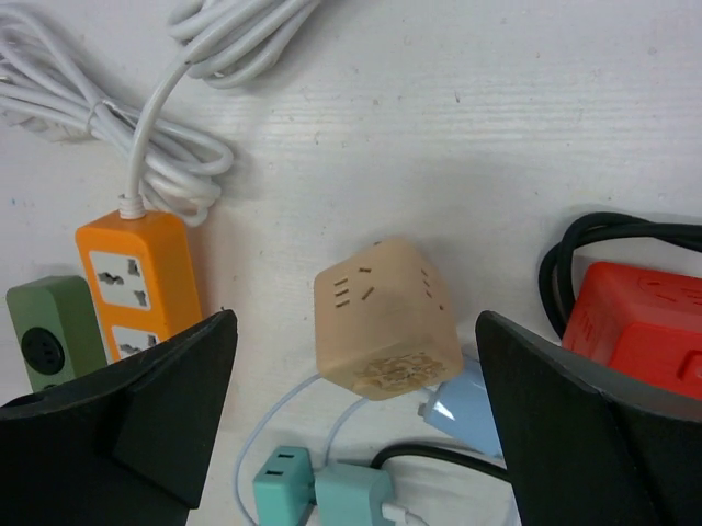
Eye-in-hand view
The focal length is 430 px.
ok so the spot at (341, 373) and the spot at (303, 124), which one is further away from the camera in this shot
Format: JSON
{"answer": "spot at (303, 124)"}
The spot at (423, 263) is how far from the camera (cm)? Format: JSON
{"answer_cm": 22.1}
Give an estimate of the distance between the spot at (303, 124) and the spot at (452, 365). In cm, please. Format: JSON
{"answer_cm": 15.7}
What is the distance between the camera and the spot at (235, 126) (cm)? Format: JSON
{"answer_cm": 26.0}
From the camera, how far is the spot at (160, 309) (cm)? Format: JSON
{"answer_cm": 23.9}
